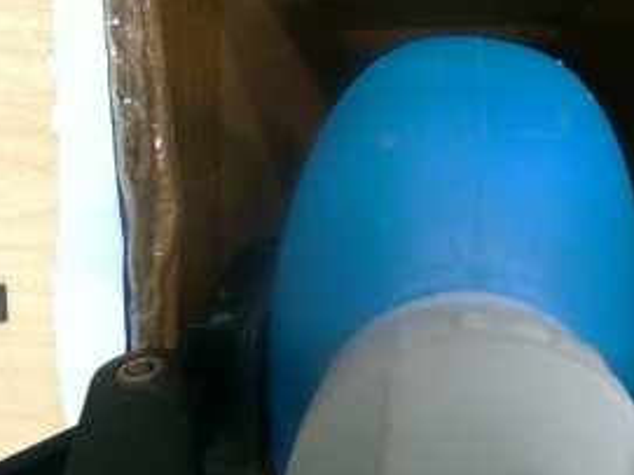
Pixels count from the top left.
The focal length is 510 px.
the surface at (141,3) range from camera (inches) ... 3
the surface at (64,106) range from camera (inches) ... 10
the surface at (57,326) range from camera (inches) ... 10
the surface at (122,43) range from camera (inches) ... 3
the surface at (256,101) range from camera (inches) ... 4
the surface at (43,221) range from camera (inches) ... 11
